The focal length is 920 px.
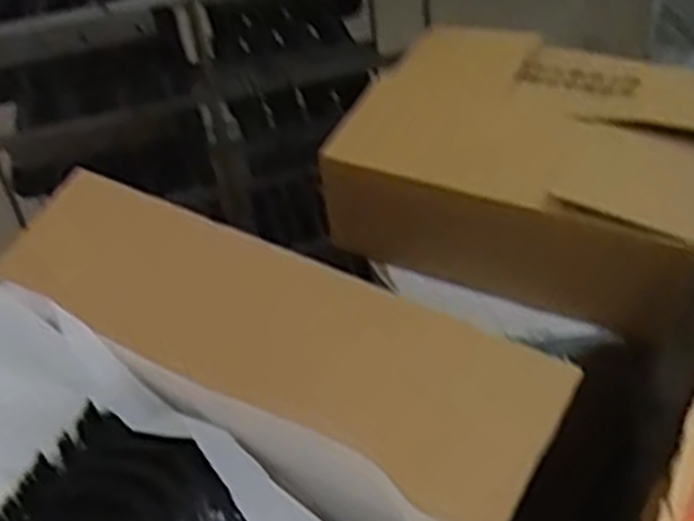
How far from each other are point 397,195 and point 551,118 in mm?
187

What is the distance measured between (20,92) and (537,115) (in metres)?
0.74

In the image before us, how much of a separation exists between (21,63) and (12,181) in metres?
0.21

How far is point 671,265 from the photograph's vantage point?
87.8 centimetres

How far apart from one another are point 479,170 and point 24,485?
52.6cm

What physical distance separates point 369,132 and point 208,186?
0.65m

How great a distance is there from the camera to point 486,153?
37.47 inches

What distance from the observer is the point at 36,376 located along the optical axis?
2.808ft

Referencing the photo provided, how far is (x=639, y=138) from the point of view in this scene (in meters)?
0.96

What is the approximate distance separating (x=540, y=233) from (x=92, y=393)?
0.47 metres

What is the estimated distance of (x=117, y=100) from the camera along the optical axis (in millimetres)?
1350

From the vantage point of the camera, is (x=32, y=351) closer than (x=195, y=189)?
Yes

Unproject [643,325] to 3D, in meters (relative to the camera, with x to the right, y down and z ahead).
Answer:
(0.301, 0.066, 0.933)

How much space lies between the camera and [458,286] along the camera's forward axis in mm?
1046

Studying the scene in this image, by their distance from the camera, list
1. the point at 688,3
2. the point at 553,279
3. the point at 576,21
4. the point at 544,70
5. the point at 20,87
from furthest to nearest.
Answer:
the point at 576,21 > the point at 688,3 > the point at 20,87 > the point at 544,70 > the point at 553,279

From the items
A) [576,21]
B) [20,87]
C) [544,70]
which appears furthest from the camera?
[576,21]

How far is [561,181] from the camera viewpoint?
0.92 meters

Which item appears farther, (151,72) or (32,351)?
(151,72)

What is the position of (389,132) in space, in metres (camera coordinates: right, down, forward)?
(0.046, -0.138, 0.989)

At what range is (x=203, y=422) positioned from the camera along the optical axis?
29.20 inches

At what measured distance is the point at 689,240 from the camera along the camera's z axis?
2.821 ft

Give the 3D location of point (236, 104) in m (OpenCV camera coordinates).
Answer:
(-0.244, -0.346, 2.018)

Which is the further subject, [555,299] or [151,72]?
[151,72]
